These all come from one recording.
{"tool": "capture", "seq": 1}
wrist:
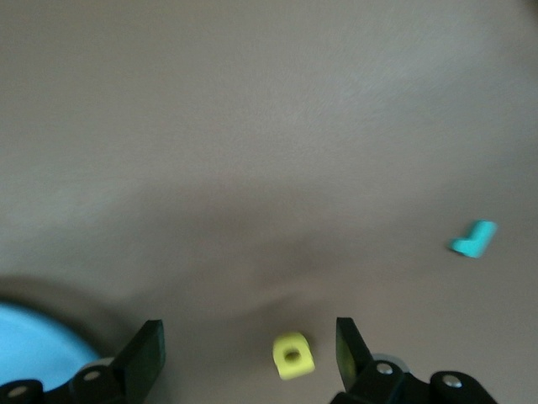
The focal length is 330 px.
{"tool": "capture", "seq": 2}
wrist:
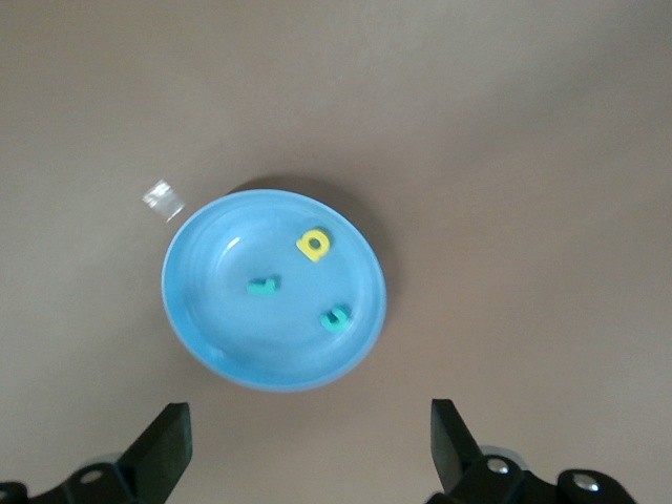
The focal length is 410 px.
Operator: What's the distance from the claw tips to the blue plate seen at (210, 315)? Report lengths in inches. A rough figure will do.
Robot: ~10 inches
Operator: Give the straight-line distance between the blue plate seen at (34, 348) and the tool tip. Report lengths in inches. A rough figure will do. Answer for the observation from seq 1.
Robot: ~6 inches
